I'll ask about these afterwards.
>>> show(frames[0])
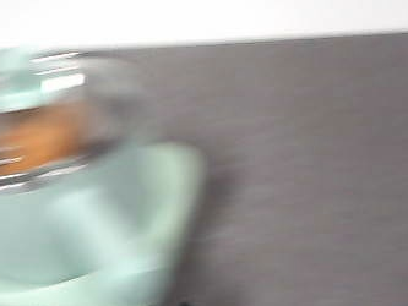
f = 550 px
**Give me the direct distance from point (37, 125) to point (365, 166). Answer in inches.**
around 11.6 in

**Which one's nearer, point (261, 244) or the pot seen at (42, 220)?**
the pot seen at (42, 220)

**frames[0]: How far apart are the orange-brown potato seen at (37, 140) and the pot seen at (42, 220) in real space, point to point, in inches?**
around 2.3 in

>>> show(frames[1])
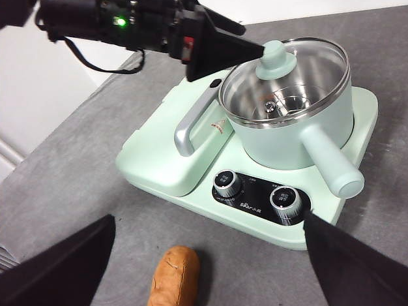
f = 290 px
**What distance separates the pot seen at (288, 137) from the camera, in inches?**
around 13.0 in

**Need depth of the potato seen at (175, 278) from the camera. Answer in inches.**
around 13.9 in

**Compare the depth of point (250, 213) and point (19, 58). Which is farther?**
point (19, 58)

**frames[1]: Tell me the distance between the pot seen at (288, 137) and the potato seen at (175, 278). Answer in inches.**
around 8.4 in

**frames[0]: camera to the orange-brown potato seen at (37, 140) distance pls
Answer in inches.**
around 14.0 in

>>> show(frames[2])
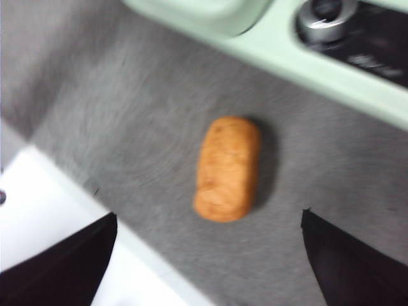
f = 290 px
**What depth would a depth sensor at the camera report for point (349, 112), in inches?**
around 9.7 in

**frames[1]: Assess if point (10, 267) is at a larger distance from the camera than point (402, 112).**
yes

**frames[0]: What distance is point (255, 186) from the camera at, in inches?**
around 19.9 in

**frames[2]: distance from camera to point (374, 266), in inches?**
around 3.1 in

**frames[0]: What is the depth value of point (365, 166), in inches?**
around 20.0 in

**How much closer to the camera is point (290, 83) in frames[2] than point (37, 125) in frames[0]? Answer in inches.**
3.5 in

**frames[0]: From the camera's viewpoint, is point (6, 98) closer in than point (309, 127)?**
yes

